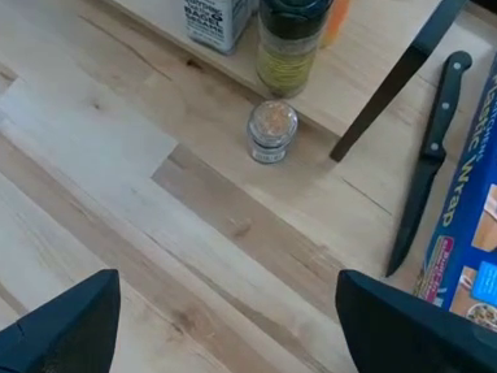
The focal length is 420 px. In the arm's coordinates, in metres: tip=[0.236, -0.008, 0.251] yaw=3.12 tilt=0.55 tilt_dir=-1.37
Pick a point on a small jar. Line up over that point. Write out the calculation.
Small jar: pixel (274, 117)
Going straight down, the gripper lands at: (244, 289)
Error right in the image ≈ 0.027 m
Error up in the image ≈ 0.133 m
Image right, in the arm's axes = (cos(yaw), sin(yaw)) = (cos(3.12), sin(3.12)) = (-1.000, 0.022)
Image up, in the arm's axes = (-sin(yaw), cos(yaw)) = (-0.022, -1.000)
Move = error right × image right + error up × image up = 0.027 × (-1.000, 0.022) + 0.133 × (-0.022, -1.000) = (-0.030, -0.132) m
Target = tip + move = (0.236, -0.008) + (-0.030, -0.132) = (0.206, -0.140) m
Length of the move = √((-0.030)² + (-0.132)²) = 0.135 m
Lined up before moving (within 0.02 m)? 0.135 ≥ 0.02, so no
